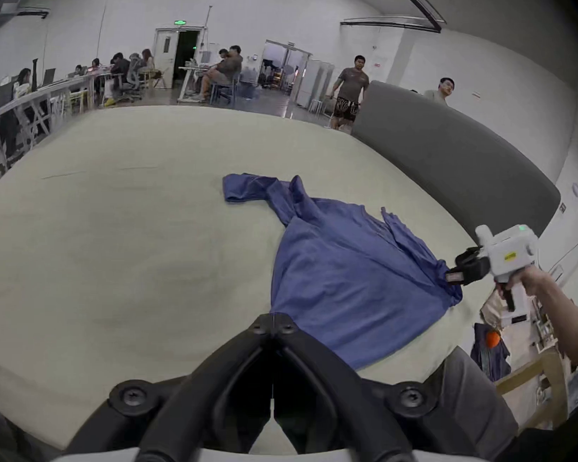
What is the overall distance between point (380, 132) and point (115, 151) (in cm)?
147.8

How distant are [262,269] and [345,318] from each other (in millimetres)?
146

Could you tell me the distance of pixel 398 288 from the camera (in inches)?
13.71

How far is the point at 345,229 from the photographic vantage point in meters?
0.45

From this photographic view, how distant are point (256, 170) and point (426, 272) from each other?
1.701 ft

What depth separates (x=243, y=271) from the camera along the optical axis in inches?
11.42

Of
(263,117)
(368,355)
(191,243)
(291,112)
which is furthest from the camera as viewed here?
(291,112)

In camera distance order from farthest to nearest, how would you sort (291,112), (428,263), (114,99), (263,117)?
(291,112)
(114,99)
(263,117)
(428,263)

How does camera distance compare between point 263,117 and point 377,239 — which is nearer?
point 377,239

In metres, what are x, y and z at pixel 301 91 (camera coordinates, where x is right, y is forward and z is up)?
(0.541, 5.998, 4.917)

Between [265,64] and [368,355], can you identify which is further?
[265,64]

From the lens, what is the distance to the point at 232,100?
382.4 cm

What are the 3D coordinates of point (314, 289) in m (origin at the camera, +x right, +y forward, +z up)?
(0.039, 0.295, -0.088)

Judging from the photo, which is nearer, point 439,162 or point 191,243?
point 191,243

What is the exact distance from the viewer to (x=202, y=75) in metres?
2.94

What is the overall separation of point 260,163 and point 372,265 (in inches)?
16.62

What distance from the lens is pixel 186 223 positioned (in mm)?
322

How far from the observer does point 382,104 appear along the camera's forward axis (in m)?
1.14

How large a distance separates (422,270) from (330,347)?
0.33m

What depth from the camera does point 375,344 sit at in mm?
250

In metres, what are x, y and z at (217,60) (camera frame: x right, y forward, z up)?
(-1.999, 4.298, 5.117)

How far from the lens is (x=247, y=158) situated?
22.98 inches

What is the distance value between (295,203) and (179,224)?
0.791 ft
